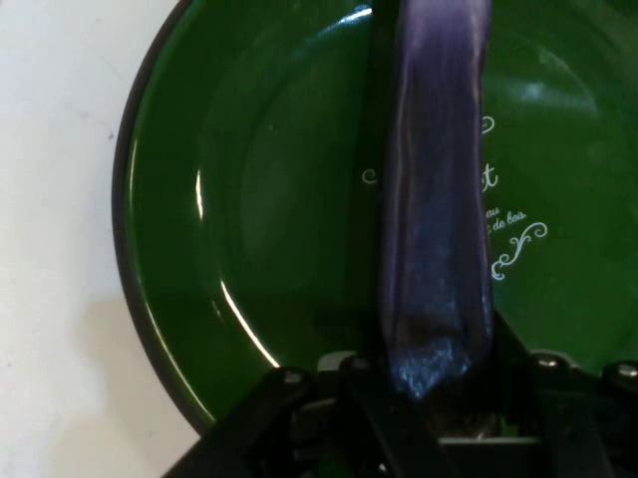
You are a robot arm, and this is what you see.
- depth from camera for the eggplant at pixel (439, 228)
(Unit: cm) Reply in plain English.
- Depth: 16.7 cm.
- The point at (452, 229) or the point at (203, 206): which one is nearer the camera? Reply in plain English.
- The closer one is the point at (452, 229).
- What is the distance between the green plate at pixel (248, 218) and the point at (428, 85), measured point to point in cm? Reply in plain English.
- ~7.9 cm
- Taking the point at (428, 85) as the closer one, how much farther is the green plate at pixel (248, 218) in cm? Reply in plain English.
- Close to 3.7 cm.
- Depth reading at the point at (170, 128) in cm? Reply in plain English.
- Somewhere near 20.4 cm.
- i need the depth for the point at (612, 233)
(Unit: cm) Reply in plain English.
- Estimated at 21.7 cm.
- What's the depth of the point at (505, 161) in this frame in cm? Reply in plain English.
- Maybe 22.3 cm.
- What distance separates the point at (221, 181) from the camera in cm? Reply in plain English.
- 21.5 cm.
